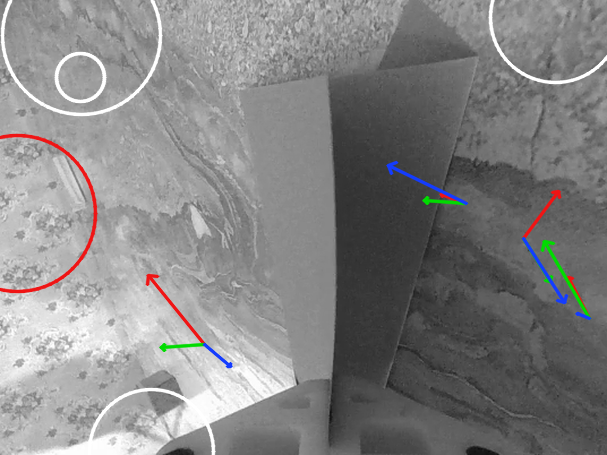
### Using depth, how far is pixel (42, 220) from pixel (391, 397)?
approximately 733 millimeters

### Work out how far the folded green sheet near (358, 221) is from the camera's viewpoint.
approximately 109 millimeters

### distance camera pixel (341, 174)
approximately 106 millimeters

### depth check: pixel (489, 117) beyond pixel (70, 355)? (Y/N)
N

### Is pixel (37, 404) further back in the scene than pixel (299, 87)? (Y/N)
Y

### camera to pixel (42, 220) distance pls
approximately 685 millimeters

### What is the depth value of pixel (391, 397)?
approximately 79 millimeters

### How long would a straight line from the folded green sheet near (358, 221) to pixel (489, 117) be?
approximately 42 millimeters

